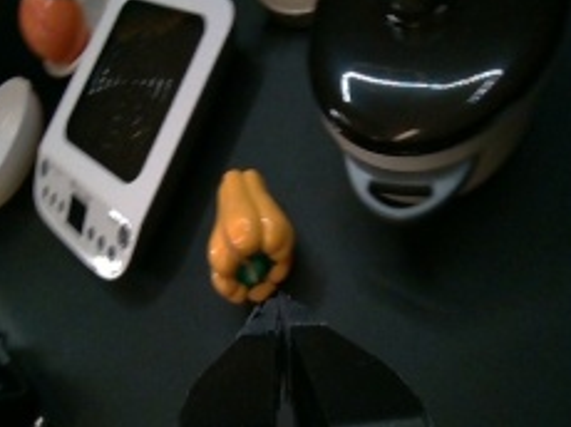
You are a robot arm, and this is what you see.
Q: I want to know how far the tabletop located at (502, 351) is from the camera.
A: around 0.189 m
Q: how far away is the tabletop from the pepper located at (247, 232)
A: around 0.137 m
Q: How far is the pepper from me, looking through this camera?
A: around 0.217 m
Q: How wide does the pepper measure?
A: around 0.049 m
